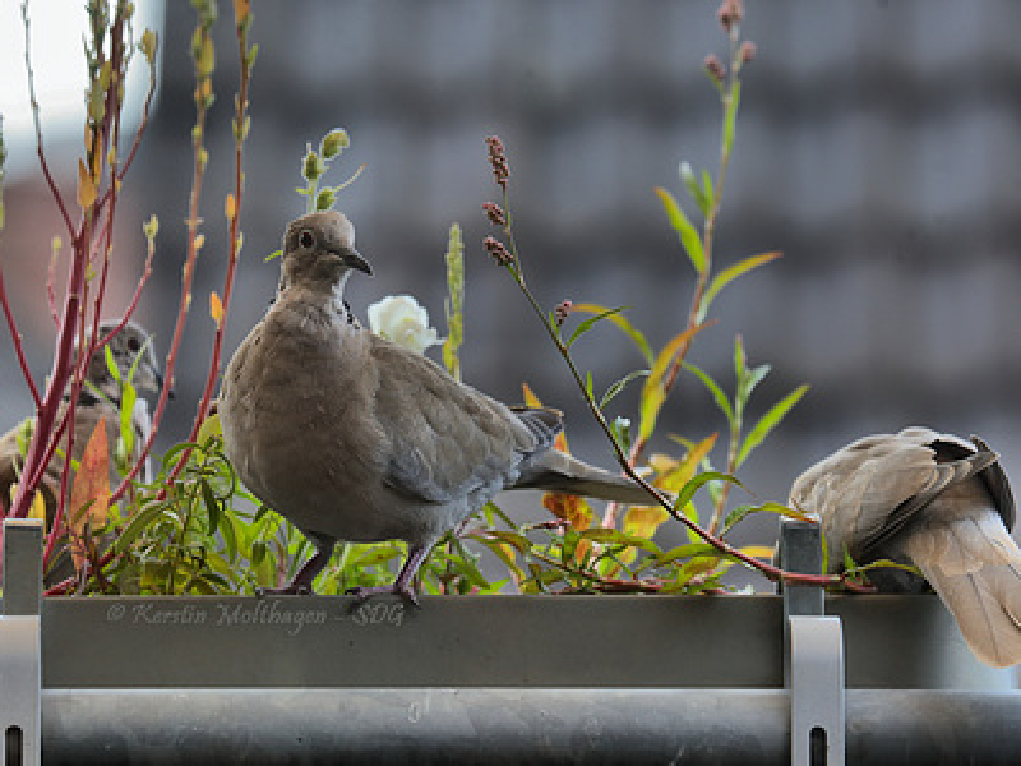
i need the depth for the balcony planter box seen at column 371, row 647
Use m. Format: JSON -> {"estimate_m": 1.41}
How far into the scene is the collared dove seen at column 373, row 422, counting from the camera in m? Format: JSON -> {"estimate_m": 1.57}
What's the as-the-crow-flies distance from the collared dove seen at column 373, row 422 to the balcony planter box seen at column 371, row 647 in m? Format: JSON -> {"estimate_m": 0.20}
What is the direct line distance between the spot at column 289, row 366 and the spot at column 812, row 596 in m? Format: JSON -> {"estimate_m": 0.36}
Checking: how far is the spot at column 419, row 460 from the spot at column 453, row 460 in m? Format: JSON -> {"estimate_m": 0.04}
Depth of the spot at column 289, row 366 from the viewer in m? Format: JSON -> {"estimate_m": 1.56}
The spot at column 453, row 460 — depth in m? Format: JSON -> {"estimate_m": 1.62}
